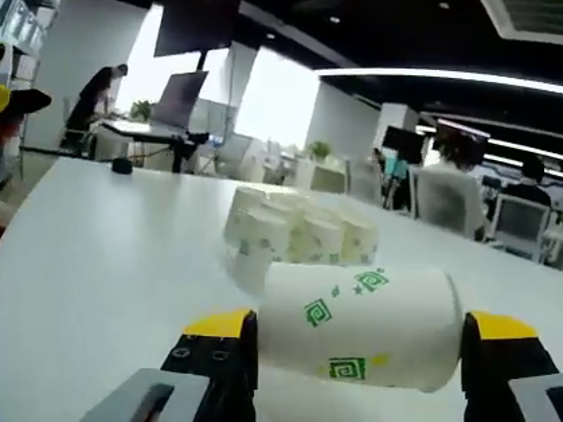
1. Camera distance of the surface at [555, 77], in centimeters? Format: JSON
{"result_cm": 201.5}
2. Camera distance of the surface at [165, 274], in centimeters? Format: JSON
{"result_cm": 32.0}
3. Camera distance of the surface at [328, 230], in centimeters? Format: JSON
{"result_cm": 35.0}
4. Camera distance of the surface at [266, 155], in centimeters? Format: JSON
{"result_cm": 482.1}
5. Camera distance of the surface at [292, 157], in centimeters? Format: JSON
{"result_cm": 490.7}
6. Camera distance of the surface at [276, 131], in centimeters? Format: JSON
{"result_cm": 551.7}
